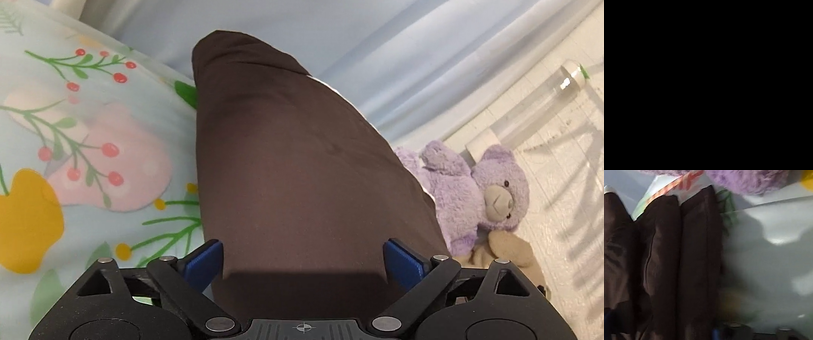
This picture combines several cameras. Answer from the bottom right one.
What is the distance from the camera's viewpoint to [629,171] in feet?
1.443

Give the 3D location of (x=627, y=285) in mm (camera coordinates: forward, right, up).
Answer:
(128, -47, -18)

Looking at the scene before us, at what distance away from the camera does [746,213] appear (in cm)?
17.3

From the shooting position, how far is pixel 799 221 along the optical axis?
5.44 inches

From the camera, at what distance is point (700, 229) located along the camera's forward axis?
0.148 metres

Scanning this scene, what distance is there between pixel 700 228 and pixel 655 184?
0.217m

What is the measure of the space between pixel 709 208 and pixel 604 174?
36.7 centimetres

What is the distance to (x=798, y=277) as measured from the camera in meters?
0.123

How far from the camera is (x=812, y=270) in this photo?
4.67 inches

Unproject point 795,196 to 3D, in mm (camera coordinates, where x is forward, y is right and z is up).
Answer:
(148, 62, 39)

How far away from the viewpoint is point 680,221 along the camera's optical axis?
159 millimetres

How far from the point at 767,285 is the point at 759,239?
1.36 inches

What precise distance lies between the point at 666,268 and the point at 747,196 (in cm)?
9.1

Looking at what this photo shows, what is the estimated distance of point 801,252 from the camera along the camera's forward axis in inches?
5.04

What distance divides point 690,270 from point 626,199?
413mm

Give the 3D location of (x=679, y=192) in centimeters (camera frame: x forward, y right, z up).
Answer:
(25.4, -3.2, 7.2)

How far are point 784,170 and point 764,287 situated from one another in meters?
0.079

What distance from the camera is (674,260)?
13.6cm
